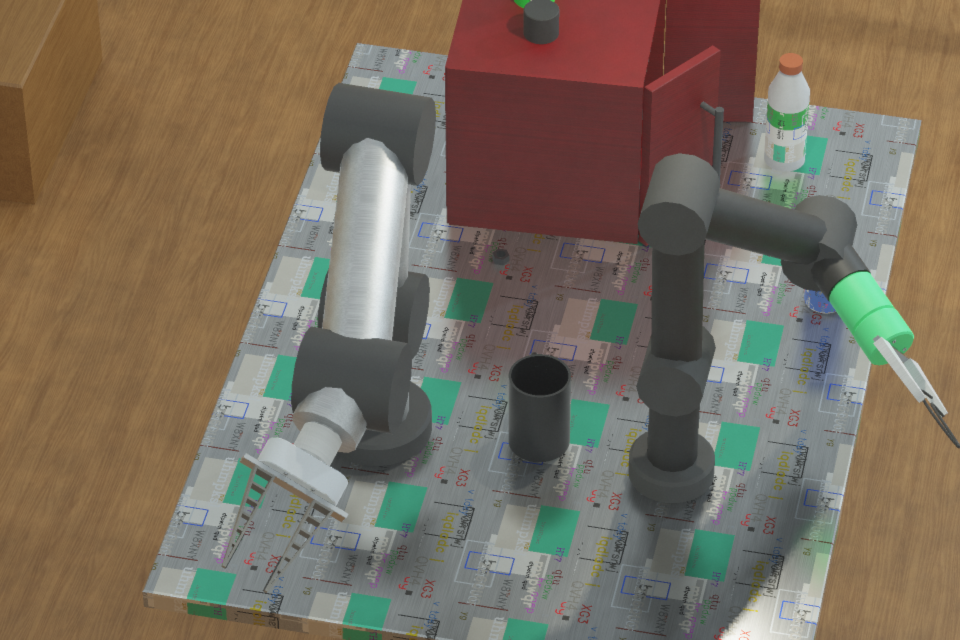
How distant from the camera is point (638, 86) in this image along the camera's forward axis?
15.180 ft

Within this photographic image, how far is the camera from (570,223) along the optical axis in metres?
4.796

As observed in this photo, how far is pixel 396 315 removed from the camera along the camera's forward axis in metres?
4.361

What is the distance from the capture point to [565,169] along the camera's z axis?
186.42 inches

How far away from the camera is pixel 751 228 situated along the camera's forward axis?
427.5 centimetres

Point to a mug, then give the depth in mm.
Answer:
(539, 407), 4449 mm

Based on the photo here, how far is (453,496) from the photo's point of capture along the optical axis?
14.662 feet

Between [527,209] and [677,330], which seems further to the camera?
[527,209]

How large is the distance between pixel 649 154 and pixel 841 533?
2.789ft

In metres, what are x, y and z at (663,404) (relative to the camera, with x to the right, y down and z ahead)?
(0.214, 0.099, 4.359)

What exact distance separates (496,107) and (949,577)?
1.052 metres

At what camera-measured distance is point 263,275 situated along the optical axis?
5.702m

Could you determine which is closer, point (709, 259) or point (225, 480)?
point (225, 480)

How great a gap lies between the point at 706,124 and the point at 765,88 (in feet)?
4.268

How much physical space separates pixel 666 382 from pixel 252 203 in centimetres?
161.6

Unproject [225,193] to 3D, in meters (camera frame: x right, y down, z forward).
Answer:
(-0.398, -0.198, 5.842)

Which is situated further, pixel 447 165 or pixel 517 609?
pixel 447 165

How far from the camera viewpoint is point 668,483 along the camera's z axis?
14.556 ft
